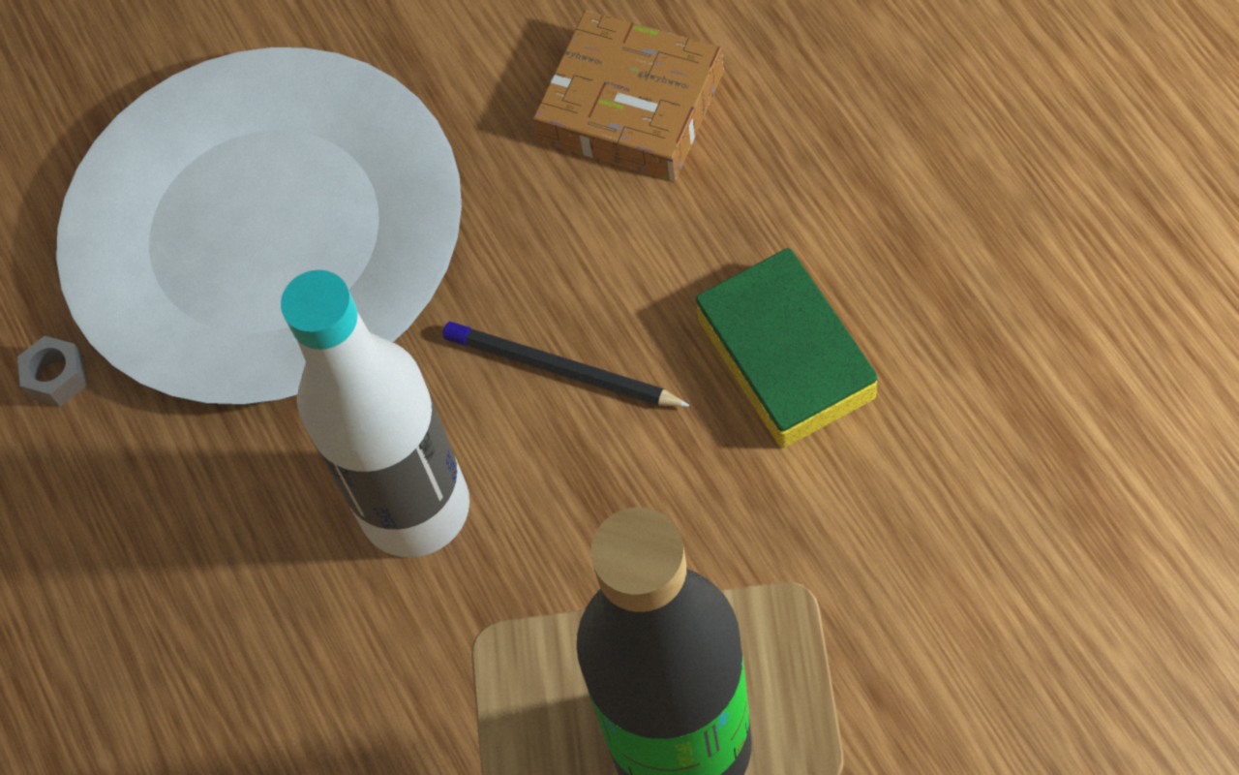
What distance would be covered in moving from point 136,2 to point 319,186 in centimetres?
18.8

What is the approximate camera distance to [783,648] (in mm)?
864

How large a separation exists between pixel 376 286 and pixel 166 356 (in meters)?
0.121

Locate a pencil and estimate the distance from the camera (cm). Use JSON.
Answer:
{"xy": [559, 365], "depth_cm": 107.6}

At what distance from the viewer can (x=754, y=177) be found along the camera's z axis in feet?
3.698

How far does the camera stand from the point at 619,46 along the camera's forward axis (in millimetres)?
1143

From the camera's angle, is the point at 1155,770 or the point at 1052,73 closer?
the point at 1155,770

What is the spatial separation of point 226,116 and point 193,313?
0.128 m

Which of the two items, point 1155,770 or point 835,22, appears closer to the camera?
point 1155,770

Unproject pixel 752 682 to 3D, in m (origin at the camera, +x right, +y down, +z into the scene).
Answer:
(0.057, 0.127, 0.858)

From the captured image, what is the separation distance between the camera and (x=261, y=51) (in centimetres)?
117.5

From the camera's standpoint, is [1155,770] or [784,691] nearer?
[784,691]

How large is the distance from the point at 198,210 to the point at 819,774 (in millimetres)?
521

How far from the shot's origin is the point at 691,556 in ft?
3.386

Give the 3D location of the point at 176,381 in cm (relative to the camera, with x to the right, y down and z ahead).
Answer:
(-24.2, -0.3, 108.7)

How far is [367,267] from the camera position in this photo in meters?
1.119

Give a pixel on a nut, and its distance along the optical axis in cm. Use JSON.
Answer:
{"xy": [45, 357], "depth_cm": 110.9}

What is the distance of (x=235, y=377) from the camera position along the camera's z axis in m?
1.087

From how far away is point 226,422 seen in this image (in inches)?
42.92
